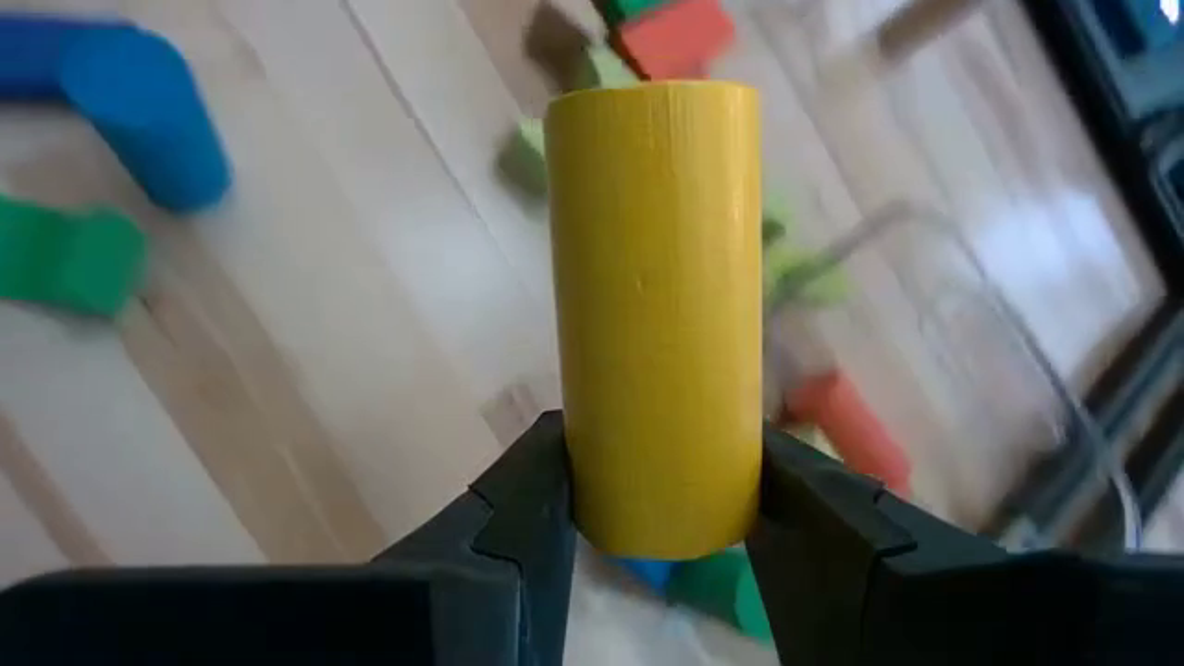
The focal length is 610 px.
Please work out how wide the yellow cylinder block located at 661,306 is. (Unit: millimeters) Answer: 28 mm wide.
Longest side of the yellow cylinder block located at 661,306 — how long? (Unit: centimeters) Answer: It's about 6.2 cm long.
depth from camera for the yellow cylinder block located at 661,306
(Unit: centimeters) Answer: Maybe 7.7 cm.
